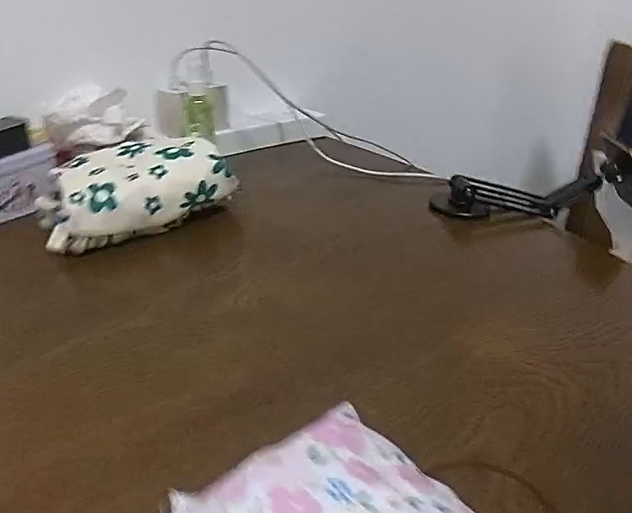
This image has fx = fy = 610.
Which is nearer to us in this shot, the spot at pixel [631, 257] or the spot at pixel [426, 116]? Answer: The spot at pixel [631, 257]
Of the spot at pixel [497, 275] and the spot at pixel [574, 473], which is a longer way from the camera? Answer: The spot at pixel [497, 275]
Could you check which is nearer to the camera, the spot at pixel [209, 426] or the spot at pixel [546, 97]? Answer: The spot at pixel [209, 426]
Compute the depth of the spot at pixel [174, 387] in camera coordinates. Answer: Around 12.7 inches
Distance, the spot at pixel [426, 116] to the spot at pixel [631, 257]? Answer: Around 15.0 inches
